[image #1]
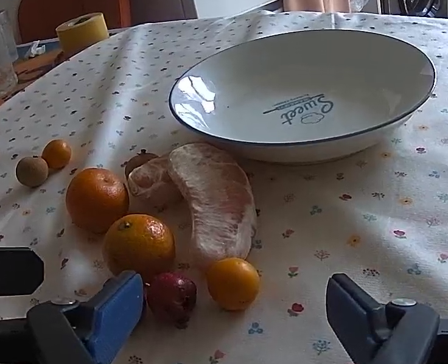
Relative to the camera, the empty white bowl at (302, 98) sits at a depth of 14.8 in.
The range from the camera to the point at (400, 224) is 9.5 in.
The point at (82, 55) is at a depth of 23.9 in.
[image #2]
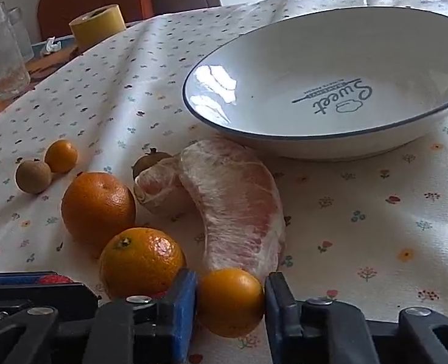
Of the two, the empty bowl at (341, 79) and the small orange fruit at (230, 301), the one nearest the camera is the small orange fruit.
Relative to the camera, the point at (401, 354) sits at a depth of 3.2 in.
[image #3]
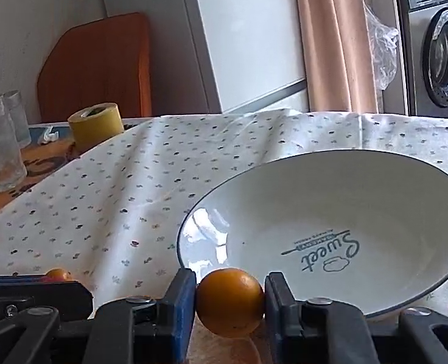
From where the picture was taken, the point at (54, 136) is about 29.8 in away.
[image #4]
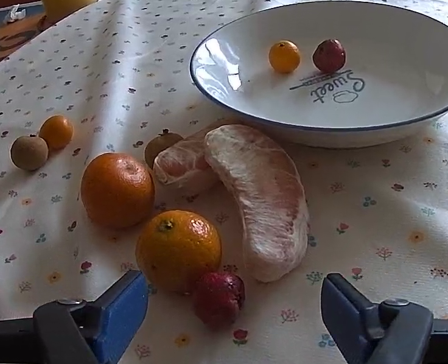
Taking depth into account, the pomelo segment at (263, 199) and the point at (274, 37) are 8.1 in apart.
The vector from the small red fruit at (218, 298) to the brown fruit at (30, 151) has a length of 7.6 in.
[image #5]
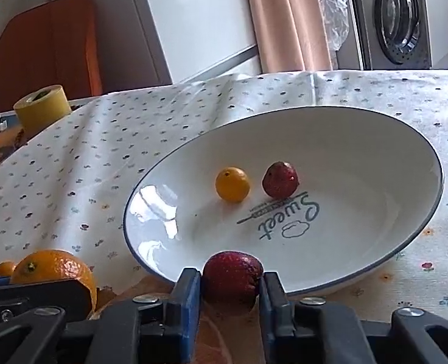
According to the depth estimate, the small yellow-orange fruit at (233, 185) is 13.0 in from the camera.
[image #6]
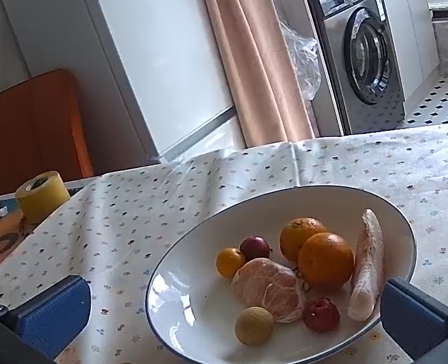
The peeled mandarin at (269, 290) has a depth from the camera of 12.9 in.
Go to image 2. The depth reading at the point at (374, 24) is 13.4 in.
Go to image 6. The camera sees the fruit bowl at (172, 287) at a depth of 14.3 in.
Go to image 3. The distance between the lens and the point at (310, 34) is 49.6 in.
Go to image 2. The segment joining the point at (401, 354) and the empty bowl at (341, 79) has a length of 10.8 in.
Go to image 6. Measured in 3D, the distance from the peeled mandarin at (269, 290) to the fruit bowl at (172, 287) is 3.3 in.
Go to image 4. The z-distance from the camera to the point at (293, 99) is 12.7 in.
